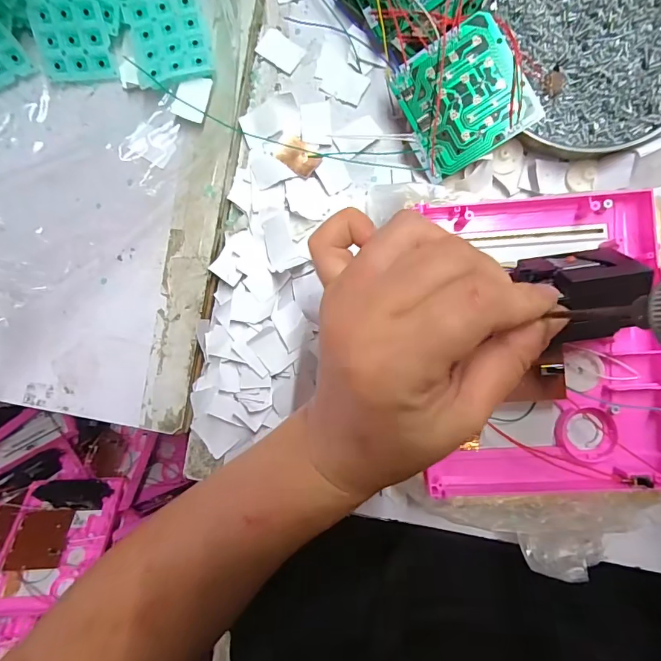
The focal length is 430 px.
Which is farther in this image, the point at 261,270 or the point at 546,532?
the point at 261,270

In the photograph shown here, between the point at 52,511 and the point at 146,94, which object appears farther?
the point at 52,511

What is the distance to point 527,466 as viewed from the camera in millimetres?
244

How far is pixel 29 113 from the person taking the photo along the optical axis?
0.971 feet

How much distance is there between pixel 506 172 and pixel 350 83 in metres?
0.120

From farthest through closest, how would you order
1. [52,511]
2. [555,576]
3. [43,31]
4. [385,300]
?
[52,511]
[43,31]
[555,576]
[385,300]

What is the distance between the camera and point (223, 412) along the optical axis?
28.6 centimetres

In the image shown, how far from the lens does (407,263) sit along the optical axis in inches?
6.19

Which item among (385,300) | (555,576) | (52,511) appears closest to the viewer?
(385,300)

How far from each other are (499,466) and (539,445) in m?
0.027

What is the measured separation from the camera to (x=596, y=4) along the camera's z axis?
256mm

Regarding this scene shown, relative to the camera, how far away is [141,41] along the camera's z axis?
27.3cm

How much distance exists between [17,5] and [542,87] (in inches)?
13.33

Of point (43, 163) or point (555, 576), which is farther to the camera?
point (43, 163)

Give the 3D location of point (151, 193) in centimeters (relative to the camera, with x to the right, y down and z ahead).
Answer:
(-11.9, -9.2, 28.6)

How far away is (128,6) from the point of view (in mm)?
272

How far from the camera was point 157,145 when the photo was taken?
0.281m

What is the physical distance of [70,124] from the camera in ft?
0.971

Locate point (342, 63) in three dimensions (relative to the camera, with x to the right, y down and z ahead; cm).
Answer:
(0.9, -18.1, 28.5)

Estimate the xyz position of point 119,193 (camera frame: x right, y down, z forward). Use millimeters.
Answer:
(-142, -93, 291)

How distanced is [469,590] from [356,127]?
1.099ft

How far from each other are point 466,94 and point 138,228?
0.226 m
